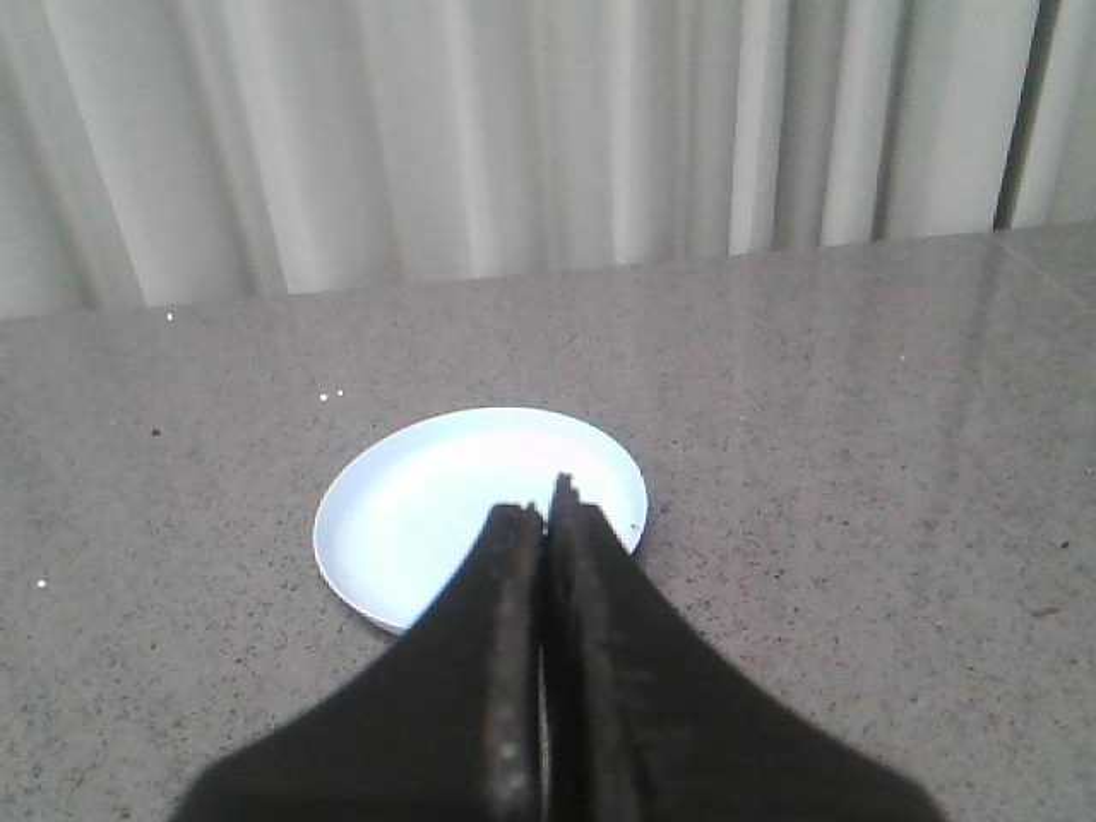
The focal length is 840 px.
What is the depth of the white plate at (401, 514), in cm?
46.9
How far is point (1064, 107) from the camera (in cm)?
72.7
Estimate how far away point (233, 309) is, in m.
0.745
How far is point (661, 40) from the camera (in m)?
0.677
